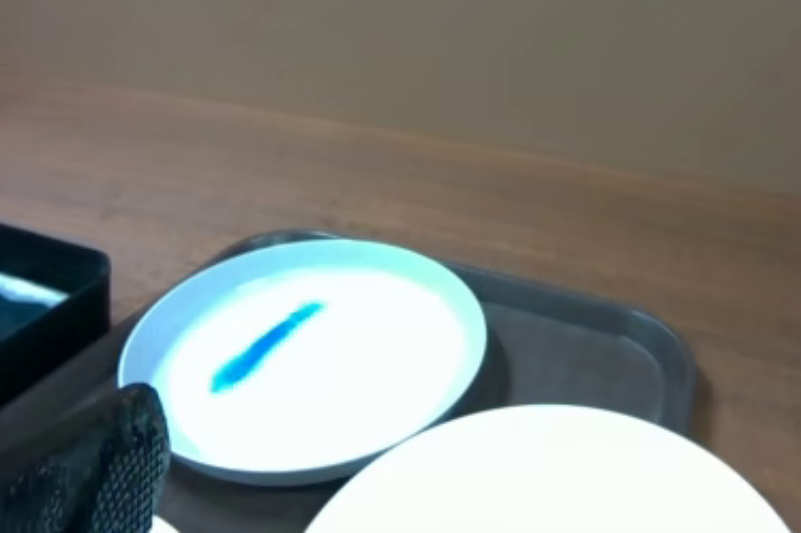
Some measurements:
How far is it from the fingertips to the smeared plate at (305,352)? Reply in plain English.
The gap from the gripper tips to the smeared plate at (305,352) is around 312 millimeters.
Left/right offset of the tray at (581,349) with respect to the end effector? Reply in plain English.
To line the gripper up with the tray at (581,349), it needs to move 44 millimeters right.
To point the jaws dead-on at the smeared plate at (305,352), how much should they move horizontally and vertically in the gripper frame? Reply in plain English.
The alignment correction needed for the smeared plate at (305,352) in the gripper's own frame is 109 millimeters left and 180 millimeters down.
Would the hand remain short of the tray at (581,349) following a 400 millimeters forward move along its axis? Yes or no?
no
